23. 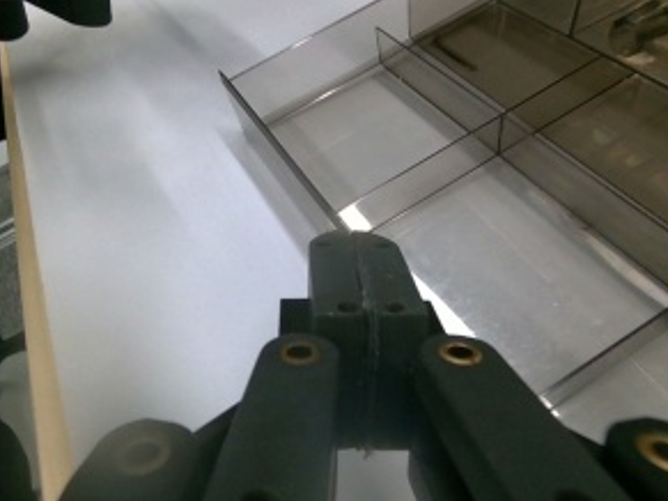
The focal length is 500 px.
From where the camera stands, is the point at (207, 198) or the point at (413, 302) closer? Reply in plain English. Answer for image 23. Going with the point at (413, 302).
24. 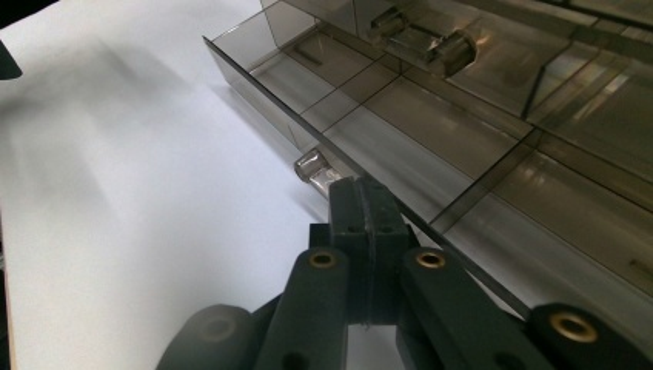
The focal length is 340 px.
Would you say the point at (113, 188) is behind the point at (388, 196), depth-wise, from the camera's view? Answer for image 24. Yep
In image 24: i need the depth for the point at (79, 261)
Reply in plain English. Roughly 6.1 inches.
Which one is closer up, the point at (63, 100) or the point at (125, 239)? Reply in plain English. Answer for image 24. The point at (125, 239), I think.
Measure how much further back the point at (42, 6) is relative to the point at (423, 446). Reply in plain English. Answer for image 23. The point at (42, 6) is 3.6 inches farther back.
